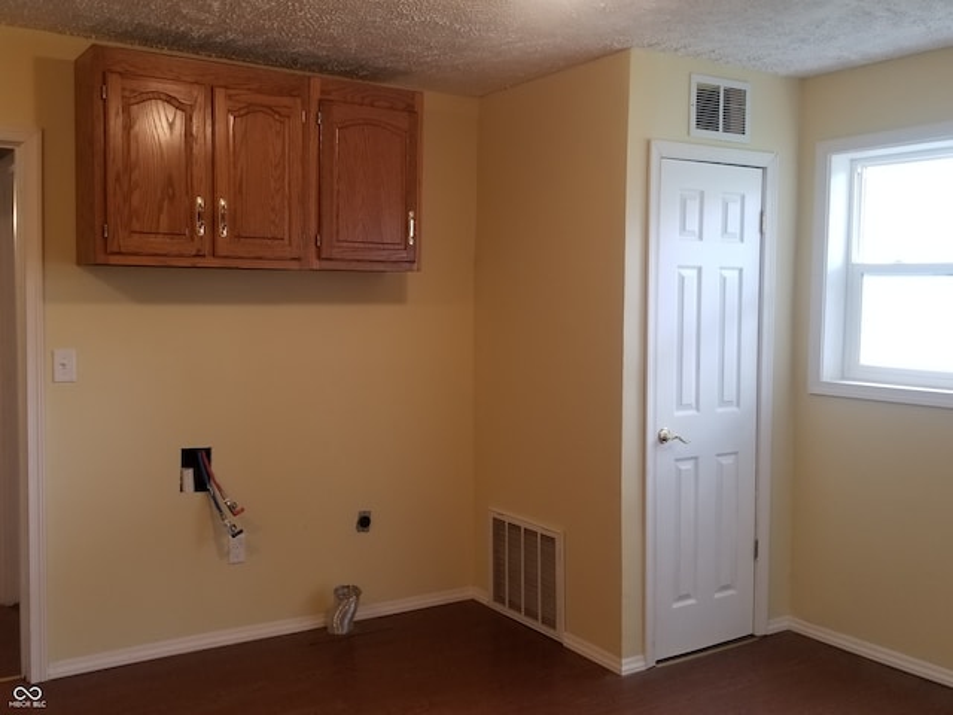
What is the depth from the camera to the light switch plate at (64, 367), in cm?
345.5
